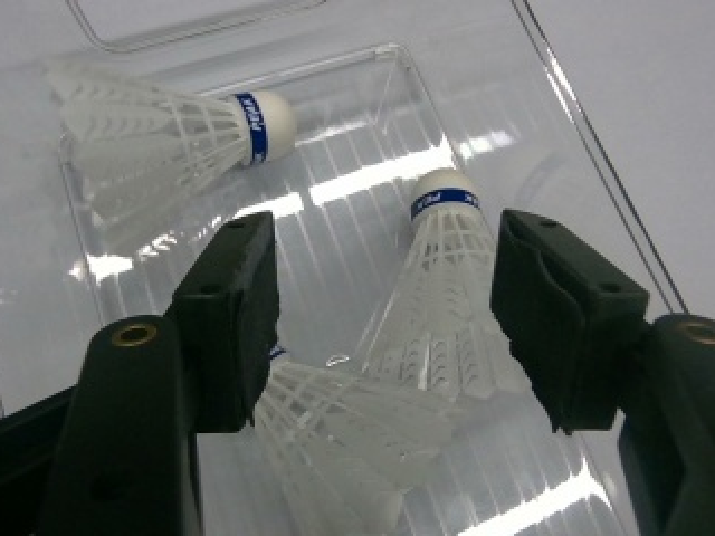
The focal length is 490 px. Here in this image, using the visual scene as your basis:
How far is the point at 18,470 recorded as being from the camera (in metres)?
0.06

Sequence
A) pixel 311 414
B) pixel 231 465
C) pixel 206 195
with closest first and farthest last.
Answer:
pixel 311 414 → pixel 231 465 → pixel 206 195

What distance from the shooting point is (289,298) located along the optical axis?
7.28 inches

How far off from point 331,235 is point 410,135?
0.187 ft

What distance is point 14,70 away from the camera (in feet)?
0.65

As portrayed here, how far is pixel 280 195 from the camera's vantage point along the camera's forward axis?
195mm

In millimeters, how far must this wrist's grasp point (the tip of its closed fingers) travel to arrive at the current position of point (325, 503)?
59

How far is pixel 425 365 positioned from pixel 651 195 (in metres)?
0.15

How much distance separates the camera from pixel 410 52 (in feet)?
0.72

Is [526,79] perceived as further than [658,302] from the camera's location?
Yes

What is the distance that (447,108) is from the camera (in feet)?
0.70

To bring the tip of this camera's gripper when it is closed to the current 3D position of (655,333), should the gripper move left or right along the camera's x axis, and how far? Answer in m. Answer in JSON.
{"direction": "right", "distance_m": 0.037}

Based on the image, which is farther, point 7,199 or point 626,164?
point 626,164

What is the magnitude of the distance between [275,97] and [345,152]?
39 mm

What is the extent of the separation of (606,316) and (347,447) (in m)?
0.07

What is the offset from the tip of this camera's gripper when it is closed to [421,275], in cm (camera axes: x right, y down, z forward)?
(1.1, 0.0, 3.9)

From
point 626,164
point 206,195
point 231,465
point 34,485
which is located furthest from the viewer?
point 626,164

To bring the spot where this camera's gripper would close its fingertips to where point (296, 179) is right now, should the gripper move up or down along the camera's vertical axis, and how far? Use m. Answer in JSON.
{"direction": "up", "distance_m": 0.038}

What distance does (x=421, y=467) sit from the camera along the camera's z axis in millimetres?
114

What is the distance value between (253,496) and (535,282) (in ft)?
0.41

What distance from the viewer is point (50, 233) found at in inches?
7.18

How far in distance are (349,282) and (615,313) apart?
0.393 feet

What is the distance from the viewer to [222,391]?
0.08 meters

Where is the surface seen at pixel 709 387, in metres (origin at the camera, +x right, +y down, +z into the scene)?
(0.046, 0.016, 0.064)

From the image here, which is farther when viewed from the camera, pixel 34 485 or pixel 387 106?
pixel 387 106

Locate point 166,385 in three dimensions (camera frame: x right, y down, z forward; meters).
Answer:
(-0.026, 0.016, 0.065)

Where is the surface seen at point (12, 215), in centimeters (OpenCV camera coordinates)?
(-13.2, -2.0, 18.3)
